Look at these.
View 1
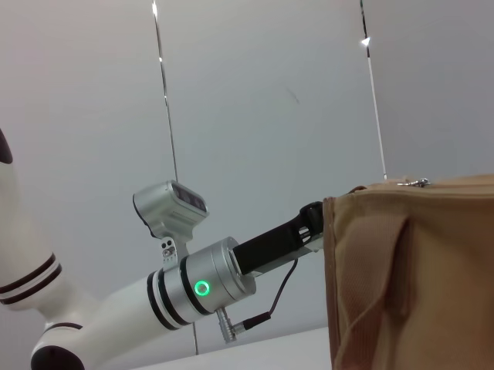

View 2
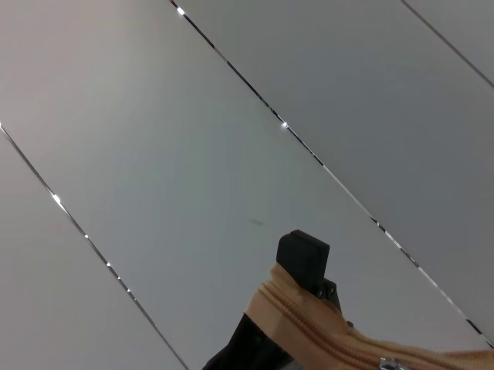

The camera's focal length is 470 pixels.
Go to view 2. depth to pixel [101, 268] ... 74.1 cm
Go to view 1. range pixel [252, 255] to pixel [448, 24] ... 56.8 cm
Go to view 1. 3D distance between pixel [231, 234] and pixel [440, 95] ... 41.6 cm
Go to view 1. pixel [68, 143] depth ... 73.3 cm
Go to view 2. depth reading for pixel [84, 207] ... 76.9 cm
